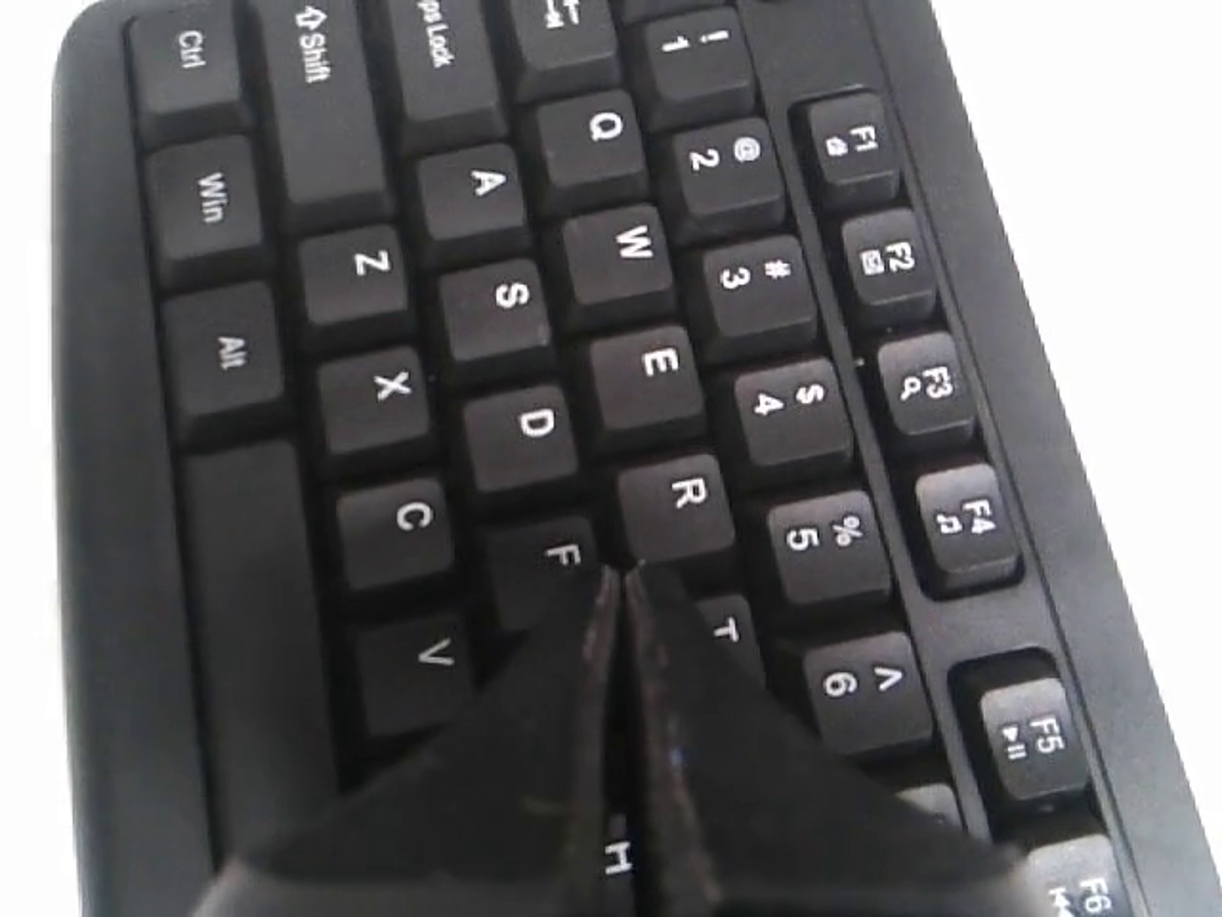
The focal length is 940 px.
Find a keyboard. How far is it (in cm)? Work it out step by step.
Pixel: (480, 308)
Edge pixels: (60, 458), (1077, 458)
Size in pixels = 1077 − 60 = 1017 px
True size ≈ 14.5 cm
Depth = focal length × true size ÷ size in pixels = 940 × 14.5 ÷ 1017 = 13.4 cm
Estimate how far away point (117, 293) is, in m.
0.140
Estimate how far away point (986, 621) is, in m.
0.128
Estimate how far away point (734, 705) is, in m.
0.081
